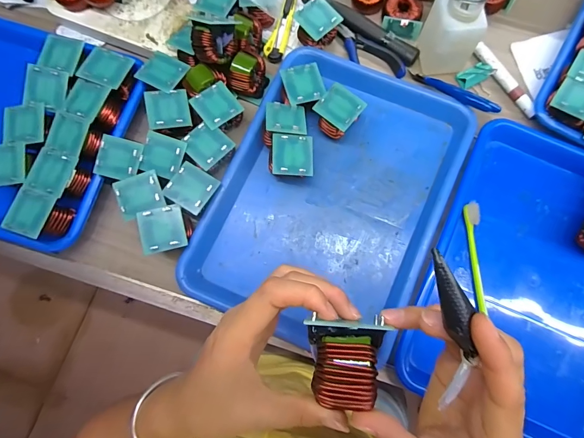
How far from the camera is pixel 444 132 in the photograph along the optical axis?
0.389 metres

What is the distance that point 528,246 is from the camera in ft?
1.204

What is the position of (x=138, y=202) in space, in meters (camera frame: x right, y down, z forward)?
(-0.164, -0.018, 0.376)

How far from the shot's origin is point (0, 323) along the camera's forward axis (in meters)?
1.208

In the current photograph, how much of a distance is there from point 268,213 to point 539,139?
0.339 metres

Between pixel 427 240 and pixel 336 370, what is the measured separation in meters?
0.228

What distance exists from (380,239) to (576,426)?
0.288 m

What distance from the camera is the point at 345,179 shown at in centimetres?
39.8

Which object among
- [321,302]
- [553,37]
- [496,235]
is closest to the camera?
[321,302]

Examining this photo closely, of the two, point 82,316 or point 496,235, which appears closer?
point 496,235

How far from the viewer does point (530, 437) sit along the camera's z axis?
0.328 meters

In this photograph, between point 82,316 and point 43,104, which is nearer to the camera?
point 43,104

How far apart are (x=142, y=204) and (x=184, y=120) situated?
0.106m

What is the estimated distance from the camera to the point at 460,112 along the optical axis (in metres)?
0.370

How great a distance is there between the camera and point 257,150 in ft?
1.341

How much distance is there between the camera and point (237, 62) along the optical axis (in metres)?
0.395

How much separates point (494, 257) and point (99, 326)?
1.224m

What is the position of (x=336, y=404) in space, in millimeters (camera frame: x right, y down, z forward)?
(23, 92, 161)

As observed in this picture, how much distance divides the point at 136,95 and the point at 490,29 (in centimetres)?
48.1

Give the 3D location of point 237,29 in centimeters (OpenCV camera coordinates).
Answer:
(-6.0, -21.5, 38.2)

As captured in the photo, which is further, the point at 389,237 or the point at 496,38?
the point at 496,38

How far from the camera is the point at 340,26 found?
425mm

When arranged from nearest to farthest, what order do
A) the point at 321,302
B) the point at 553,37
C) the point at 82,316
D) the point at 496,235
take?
the point at 321,302
the point at 496,235
the point at 553,37
the point at 82,316
